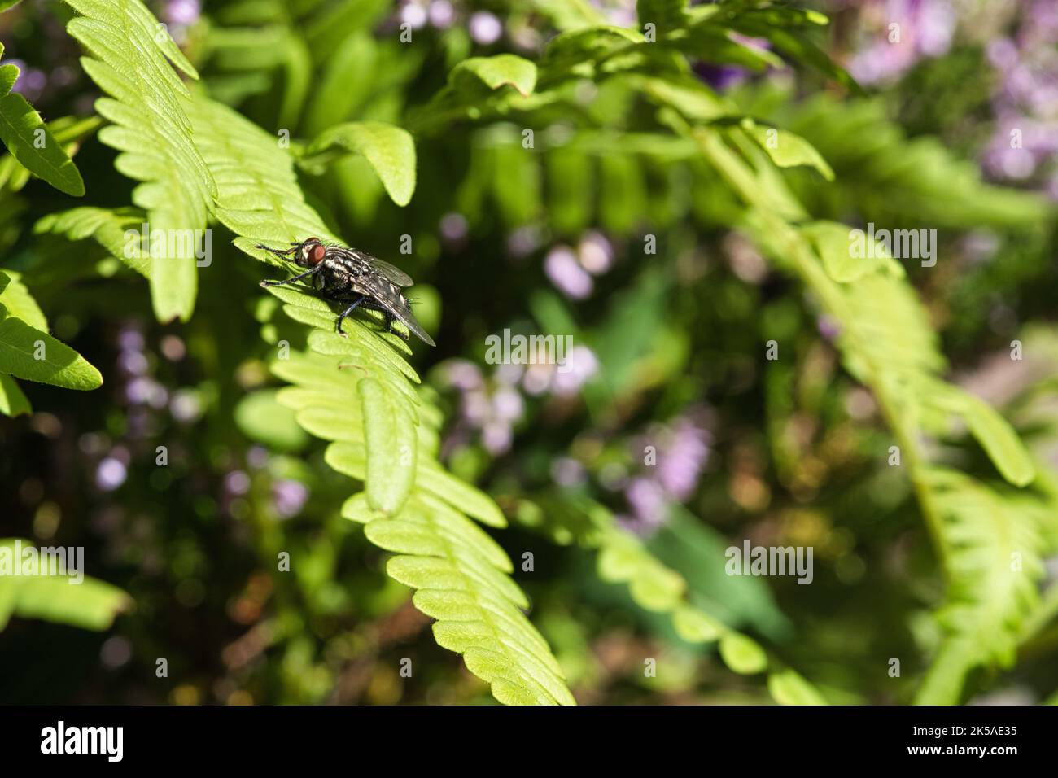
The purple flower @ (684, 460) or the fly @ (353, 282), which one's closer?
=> The fly.
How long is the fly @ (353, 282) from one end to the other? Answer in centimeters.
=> 1.3 centimeters.
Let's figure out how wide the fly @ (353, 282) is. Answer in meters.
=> 0.005 meters.
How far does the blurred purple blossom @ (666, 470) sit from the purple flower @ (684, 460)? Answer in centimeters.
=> 0.2 centimeters.
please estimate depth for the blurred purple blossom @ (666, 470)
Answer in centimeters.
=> 15.3 centimeters.
